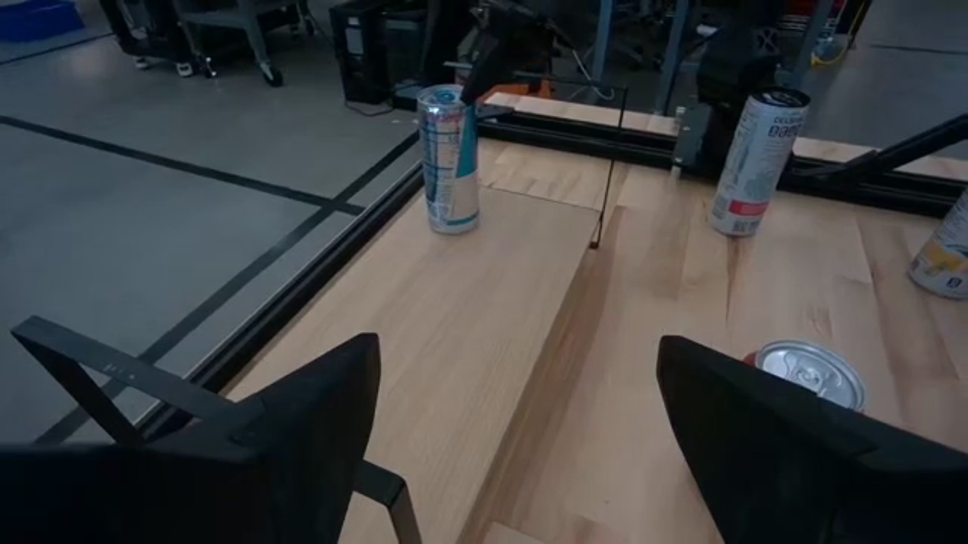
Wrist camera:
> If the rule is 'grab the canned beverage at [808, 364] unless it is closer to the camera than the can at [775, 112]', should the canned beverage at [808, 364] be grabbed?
no
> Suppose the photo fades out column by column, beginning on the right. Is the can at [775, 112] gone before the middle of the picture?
yes
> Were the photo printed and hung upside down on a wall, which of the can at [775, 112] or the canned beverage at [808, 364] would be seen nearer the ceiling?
the canned beverage
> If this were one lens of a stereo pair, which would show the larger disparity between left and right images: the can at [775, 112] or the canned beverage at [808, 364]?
the canned beverage
